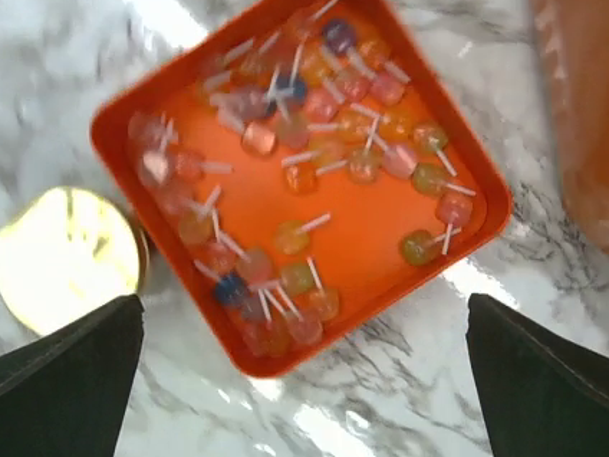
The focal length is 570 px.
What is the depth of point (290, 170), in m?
0.367
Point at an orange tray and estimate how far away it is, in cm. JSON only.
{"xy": [355, 249], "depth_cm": 36.9}
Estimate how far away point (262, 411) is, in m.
0.375
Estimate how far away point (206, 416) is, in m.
0.376
